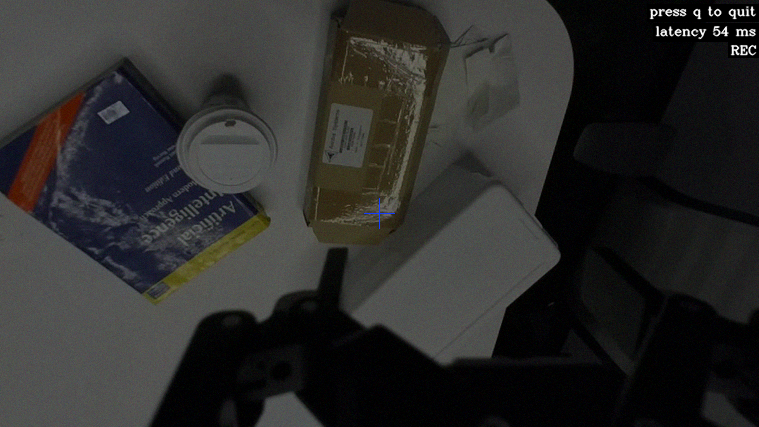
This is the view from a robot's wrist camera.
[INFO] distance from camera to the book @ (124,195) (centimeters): 49.6
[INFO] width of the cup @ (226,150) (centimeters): 9.0
